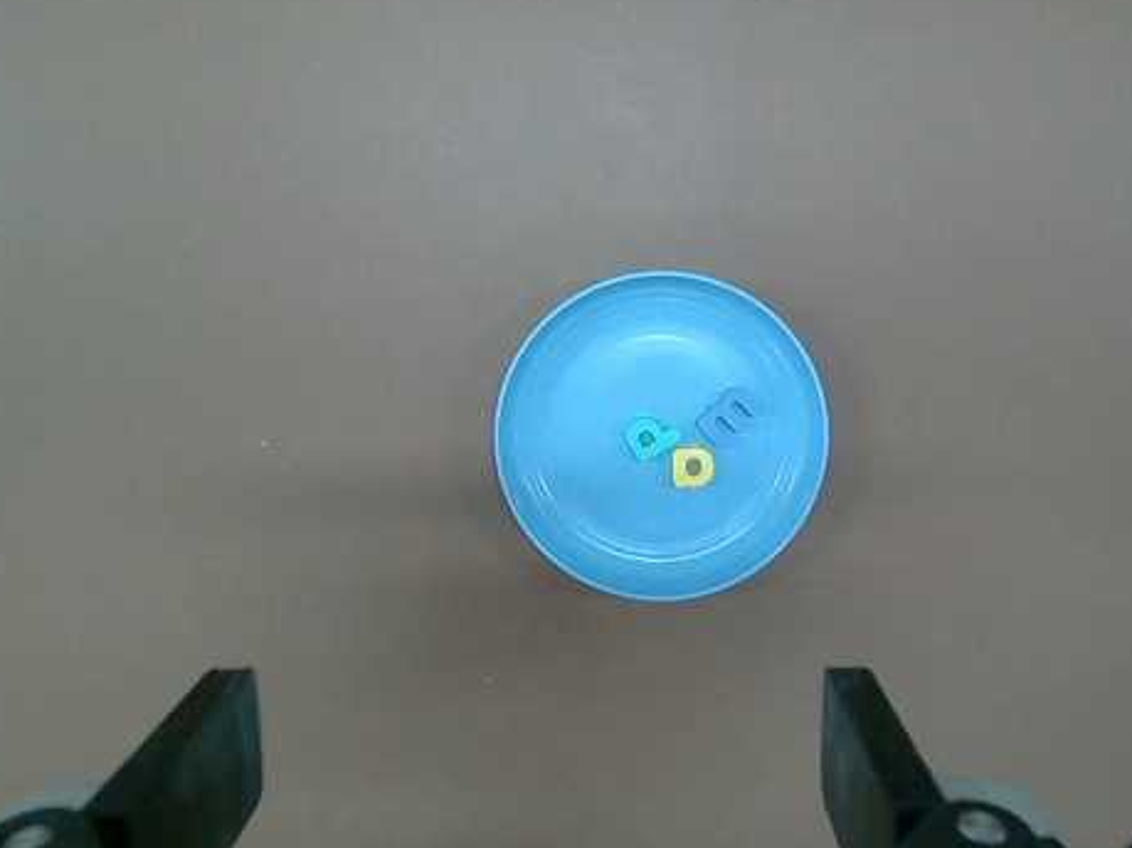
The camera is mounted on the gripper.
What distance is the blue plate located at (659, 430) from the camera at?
22.8 inches
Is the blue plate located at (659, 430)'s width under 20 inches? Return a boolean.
True
